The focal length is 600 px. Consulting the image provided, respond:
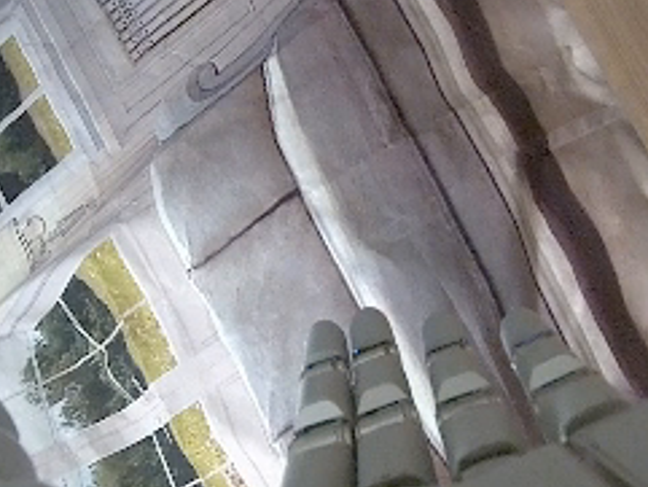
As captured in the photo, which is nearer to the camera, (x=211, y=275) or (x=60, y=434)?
(x=211, y=275)

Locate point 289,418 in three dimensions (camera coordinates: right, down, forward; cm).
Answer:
(-3.5, 16.7, 59.9)

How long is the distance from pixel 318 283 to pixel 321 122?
5.78 inches

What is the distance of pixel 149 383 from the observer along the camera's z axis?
0.663 m

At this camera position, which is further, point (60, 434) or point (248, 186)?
point (60, 434)

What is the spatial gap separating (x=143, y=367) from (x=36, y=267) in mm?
211

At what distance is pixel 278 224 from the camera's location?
0.617 metres

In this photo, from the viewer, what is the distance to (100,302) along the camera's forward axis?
27.47 inches

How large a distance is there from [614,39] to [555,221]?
0.150 metres

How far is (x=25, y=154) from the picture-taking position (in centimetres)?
82.7

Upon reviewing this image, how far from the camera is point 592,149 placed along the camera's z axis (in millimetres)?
599

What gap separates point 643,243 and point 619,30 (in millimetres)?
173

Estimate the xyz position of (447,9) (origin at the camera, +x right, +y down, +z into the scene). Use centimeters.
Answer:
(12.4, -20.8, 63.9)

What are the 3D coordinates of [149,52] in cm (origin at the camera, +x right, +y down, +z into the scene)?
(-21.5, -20.9, 79.4)

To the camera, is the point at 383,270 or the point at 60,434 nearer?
the point at 383,270

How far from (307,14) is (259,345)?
0.321m

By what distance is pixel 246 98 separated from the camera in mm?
669

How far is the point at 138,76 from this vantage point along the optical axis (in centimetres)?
79.2

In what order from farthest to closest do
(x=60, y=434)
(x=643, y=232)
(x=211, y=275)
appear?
1. (x=60, y=434)
2. (x=211, y=275)
3. (x=643, y=232)

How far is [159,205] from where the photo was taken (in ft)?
2.169

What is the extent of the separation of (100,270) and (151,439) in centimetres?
19.8

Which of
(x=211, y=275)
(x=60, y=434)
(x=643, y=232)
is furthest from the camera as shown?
(x=60, y=434)

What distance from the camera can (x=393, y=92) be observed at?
2.036 ft
